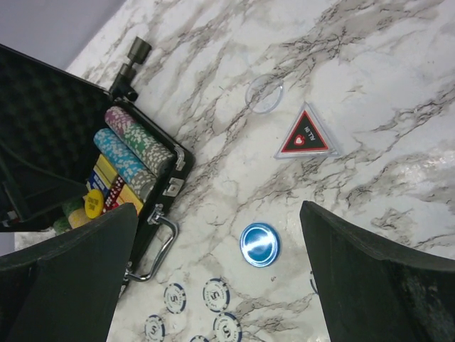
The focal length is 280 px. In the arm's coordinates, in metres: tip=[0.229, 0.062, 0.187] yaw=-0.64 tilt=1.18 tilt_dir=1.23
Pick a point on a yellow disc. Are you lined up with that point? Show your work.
Yellow disc: pixel (95, 199)
Spot straight below the gripper: (321, 220)
Gap right in the picture ~ -0.369 m
Gap up in the picture ~ 0.045 m
Picture right, in the arm's axes = (cos(yaw), sin(yaw)) = (cos(-0.64), sin(-0.64)) = (0.802, -0.597)
Picture up, in the arm's axes = (-sin(yaw), cos(yaw)) = (0.597, 0.802)
Move = gap right * picture right + gap up * picture up = -0.369 * (0.802, -0.597) + 0.045 * (0.597, 0.802) = (-0.269, 0.256) m
Target = tip + move = (0.229, 0.062) + (-0.269, 0.256) = (-0.040, 0.318) m
Distance to move = sqrt((-0.269)**2 + 0.256**2) = 0.371 m
Lined up (within 0.02 m)? 0.371 >= 0.02, so no
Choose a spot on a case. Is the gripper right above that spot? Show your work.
Case: pixel (52, 110)
Spot straight below the gripper: (321, 220)
Gap right in the picture ~ -0.373 m
Gap up in the picture ~ 0.179 m
Picture right, in the arm's axes = (cos(yaw), sin(yaw)) = (cos(-0.64), sin(-0.64)) = (0.802, -0.597)
Picture up, in the arm's axes = (-sin(yaw), cos(yaw)) = (0.597, 0.802)
Move = gap right * picture right + gap up * picture up = -0.373 * (0.802, -0.597) + 0.179 * (0.597, 0.802) = (-0.192, 0.366) m
Target = tip + move = (0.229, 0.062) + (-0.192, 0.366) = (0.037, 0.428) m
Distance to move = sqrt((-0.192)**2 + 0.366**2) = 0.413 m
Lined up (within 0.02 m)? 0.413 >= 0.02, so no
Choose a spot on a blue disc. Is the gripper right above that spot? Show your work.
Blue disc: pixel (259, 240)
Spot straight below the gripper: (321, 220)
Gap right in the picture ~ -0.073 m
Gap up in the picture ~ -0.021 m
Picture right, in the arm's axes = (cos(yaw), sin(yaw)) = (cos(-0.64), sin(-0.64)) = (0.802, -0.597)
Picture up, in the arm's axes = (-sin(yaw), cos(yaw)) = (0.597, 0.802)
Move = gap right * picture right + gap up * picture up = -0.073 * (0.802, -0.597) + (-0.021) * (0.597, 0.802) = (-0.071, 0.027) m
Target = tip + move = (0.229, 0.062) + (-0.071, 0.027) = (0.158, 0.089) m
Distance to move = sqrt((-0.071)**2 + 0.027**2) = 0.076 m
Lined up (within 0.02 m)? 0.076 >= 0.02, so no
